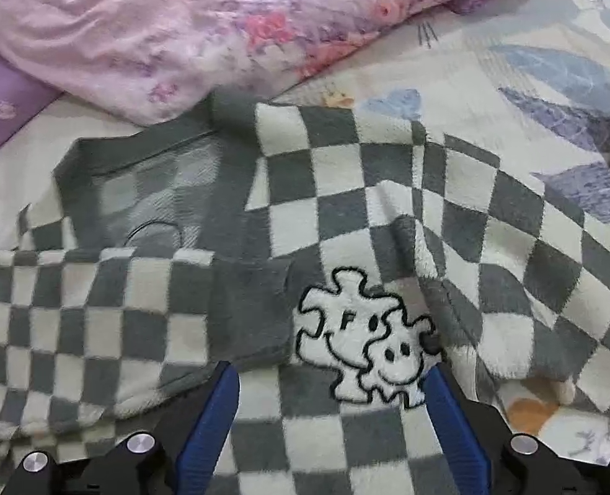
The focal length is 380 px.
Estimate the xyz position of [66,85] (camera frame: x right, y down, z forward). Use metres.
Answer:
(-0.320, -0.219, 0.405)

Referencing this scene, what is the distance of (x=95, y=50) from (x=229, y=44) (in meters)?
0.192

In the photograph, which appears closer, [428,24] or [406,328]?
[406,328]

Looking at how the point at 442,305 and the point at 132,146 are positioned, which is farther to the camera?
the point at 132,146

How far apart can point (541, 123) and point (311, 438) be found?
38.5cm

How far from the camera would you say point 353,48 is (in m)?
0.373

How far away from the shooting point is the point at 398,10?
0.341 meters

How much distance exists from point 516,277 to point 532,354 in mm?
82

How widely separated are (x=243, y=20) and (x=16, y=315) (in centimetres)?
40.1

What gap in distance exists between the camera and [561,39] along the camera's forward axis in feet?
1.216

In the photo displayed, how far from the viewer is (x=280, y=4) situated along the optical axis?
1.076 feet

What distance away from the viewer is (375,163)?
0.339 m

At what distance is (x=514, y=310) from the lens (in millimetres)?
246

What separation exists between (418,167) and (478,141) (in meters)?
0.080

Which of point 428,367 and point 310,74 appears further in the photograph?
point 310,74

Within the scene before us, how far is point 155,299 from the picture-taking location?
12.72 inches

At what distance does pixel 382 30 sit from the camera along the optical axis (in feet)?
1.196

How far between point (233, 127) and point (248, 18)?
4.63 inches

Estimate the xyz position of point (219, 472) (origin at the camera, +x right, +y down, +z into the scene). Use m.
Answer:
(-0.074, 0.183, 0.272)

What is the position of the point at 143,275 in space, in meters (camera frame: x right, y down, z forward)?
(-0.148, 0.024, 0.330)

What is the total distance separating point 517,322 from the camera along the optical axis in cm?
23.3
